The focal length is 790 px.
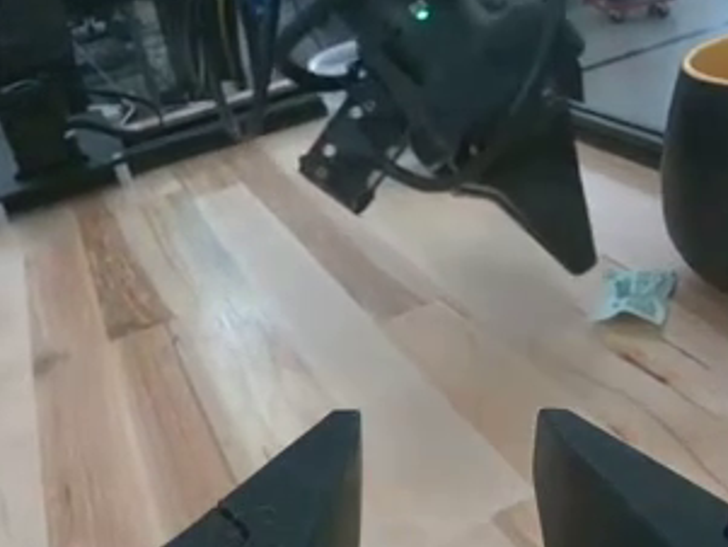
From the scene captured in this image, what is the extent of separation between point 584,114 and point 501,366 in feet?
1.01

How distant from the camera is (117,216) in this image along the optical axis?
631mm

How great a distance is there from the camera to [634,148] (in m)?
0.54

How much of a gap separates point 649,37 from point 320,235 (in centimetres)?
340.1

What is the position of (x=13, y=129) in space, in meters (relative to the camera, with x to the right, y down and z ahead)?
(-0.293, -0.120, 0.662)

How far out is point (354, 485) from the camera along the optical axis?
0.296 ft

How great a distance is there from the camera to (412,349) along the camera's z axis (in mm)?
386

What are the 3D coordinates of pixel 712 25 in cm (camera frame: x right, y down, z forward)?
(152.2, -108.1, 342.9)

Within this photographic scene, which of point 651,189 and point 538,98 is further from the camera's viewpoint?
point 651,189

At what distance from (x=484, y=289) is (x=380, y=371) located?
8.4 cm

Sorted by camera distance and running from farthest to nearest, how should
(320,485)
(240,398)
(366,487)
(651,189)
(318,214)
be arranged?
(318,214)
(651,189)
(240,398)
(366,487)
(320,485)

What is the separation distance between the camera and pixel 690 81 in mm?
340

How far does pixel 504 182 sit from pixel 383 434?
0.12 metres

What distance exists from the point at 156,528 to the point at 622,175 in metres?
0.37

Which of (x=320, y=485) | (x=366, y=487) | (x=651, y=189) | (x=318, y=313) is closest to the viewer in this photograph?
(x=320, y=485)

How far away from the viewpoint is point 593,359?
1.154ft

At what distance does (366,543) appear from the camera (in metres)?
0.28

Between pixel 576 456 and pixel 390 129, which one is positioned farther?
pixel 390 129

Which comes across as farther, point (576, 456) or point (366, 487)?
point (366, 487)

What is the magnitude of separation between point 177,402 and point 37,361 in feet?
0.38

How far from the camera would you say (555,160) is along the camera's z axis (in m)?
0.35

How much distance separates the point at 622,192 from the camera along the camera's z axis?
50.0cm

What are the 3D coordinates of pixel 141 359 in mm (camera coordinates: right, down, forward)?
(-121, 47, 429)
